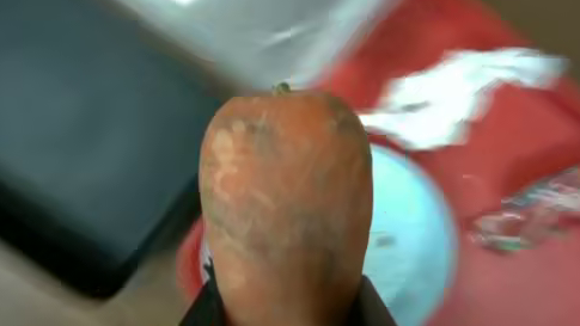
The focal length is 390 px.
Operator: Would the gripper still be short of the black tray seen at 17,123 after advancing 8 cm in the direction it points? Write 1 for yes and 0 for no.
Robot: 1
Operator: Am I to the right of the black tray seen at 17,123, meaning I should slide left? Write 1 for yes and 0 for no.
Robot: 1
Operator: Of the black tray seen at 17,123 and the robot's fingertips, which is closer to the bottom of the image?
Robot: the robot's fingertips
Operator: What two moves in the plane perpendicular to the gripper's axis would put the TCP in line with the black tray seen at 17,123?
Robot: left 20.5 cm, down 3.0 cm
